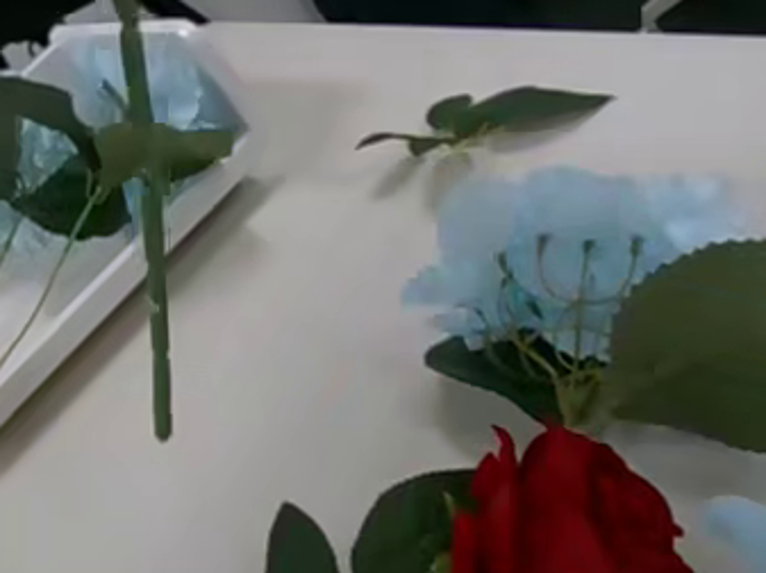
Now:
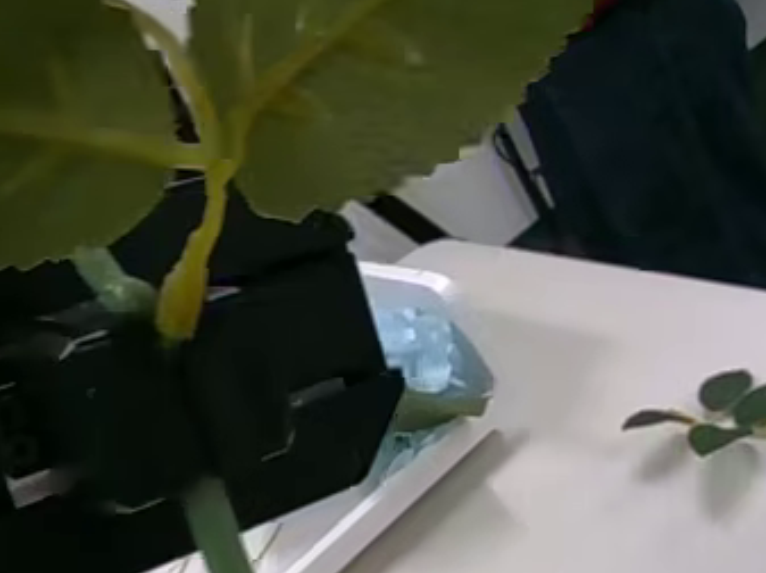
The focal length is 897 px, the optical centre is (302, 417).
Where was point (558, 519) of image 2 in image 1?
[305, 241]
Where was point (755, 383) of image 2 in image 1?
[473, 101]
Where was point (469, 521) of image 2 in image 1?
[229, 258]
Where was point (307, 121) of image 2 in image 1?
moved
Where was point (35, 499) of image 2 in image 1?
out of view
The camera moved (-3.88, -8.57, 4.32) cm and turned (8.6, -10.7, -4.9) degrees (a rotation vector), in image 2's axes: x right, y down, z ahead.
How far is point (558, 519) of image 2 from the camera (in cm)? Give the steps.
Match in image 1: (305, 241)
Lens distortion: small
Without the rotation = (305, 241) rotated by (-8.6, 10.7, 4.9) degrees = (483, 384)
Shift in y = 384 - 519 = -135 px
Pixels from centre = 384 - 417 = -33 px
Depth = (focal length * move down - pixels from centre * move ahead) / shift = (897 * (-8.57) - (-33) * 4.32) / (-135) = (-7687.29 - (-142.56)) / (-135) = -7544.73 / (-135) = 55.9 cm
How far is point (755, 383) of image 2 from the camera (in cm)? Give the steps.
Match in image 1: (473, 101)
Lens distortion: small
Without the rotation = (473, 101) rotated by (-8.6, 10.7, 4.9) degrees = (666, 256)
Shift in y = 256 - 383 = -127 px
Pixels from centre = 256 - 417 = -161 px
Depth = (focal length * move down - pixels from centre * move ahead) / shift = (897 * (-8.57) - (-161) * 4.32) / (-127) = (-7687.29 - (-695.52)) / (-127) = -6991.77 / (-127) = 55.1 cm
